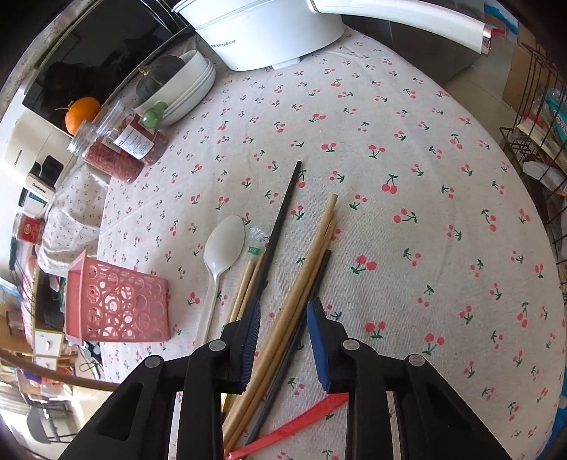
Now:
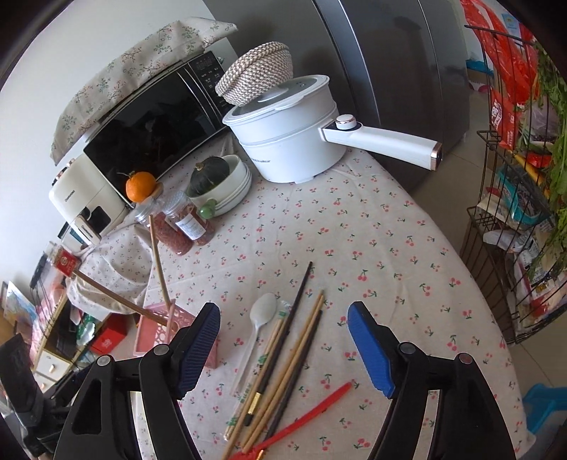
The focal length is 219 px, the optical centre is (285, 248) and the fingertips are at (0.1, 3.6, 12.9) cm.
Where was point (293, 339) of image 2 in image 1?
[275, 297]
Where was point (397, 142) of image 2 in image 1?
[431, 10]
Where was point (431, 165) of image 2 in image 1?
[482, 48]
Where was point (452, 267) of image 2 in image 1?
[518, 192]
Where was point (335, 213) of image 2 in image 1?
[335, 96]
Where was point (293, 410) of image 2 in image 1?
[282, 413]
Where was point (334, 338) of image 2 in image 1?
[346, 295]
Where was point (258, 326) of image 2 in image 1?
[216, 272]
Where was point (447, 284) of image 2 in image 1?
[515, 218]
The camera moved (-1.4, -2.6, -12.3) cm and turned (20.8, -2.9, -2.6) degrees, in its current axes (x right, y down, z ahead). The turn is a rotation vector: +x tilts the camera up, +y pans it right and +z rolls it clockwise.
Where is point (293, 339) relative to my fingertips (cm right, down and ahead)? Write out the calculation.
Match in image 1: (275, 297)
Lens distortion: too large to triangulate
Depth ≈ 25.9 cm
Right of the camera ≈ 1.1 cm
Down from the camera ≈ 11.5 cm
Offset = (right, down, depth) - fingertips = (1.1, 11.5, 25.9) - (0.1, 3.6, 12.9) = (1.0, 7.9, 13.0) cm
Between the fingers? no
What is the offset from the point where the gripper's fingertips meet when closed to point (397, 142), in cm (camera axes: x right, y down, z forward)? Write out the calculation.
Match in image 1: (431, 10)
Lens distortion: too large to triangulate
Depth ≈ 24.8 cm
Right of the camera ≈ 15.6 cm
Down from the camera ≈ -14.8 cm
Offset = (right, down, depth) - fingertips = (15.6, -14.8, 24.8) - (0.1, 3.6, 12.9) = (15.5, -18.4, 11.9) cm
Between the fingers? no
